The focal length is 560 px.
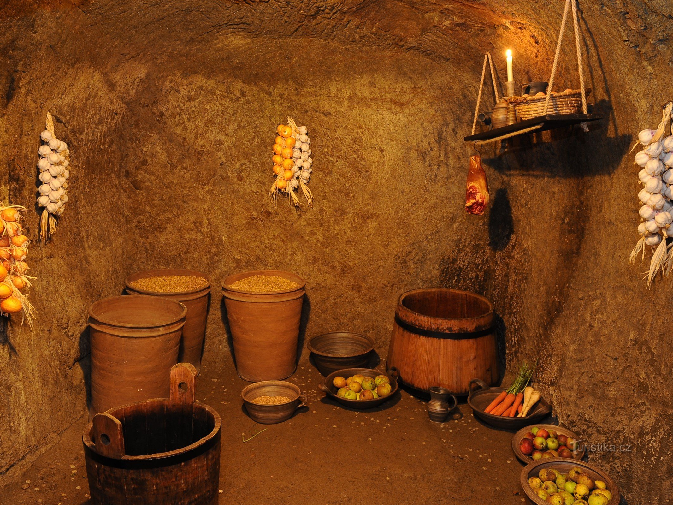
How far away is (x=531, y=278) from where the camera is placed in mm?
3968

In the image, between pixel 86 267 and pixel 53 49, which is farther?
pixel 86 267

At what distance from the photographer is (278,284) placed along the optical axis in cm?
439

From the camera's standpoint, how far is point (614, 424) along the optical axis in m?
3.04

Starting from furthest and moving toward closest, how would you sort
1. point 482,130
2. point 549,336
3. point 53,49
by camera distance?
point 482,130, point 549,336, point 53,49

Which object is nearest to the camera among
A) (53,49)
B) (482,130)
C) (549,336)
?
(53,49)

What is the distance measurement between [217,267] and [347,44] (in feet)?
6.85

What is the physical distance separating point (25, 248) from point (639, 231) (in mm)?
3087

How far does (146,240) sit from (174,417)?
87.7 inches

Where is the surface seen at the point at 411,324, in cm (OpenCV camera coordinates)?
(52, 50, 389)

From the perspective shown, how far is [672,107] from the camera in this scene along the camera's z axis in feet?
8.34

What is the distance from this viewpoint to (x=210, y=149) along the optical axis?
4587 millimetres

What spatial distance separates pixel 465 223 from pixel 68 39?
3115mm

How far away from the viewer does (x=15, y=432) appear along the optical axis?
3.01m

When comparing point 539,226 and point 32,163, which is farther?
point 539,226

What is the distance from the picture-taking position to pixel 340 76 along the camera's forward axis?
455 cm

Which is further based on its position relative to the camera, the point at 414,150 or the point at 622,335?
the point at 414,150

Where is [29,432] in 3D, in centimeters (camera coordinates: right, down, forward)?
(-173, 102, 312)

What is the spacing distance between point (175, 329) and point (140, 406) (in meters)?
0.87

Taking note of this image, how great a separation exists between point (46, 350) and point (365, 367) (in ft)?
7.78

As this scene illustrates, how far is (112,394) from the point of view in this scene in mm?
3415

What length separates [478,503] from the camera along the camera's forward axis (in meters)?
2.96

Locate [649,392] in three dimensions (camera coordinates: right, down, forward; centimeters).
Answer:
(155, 70, 282)
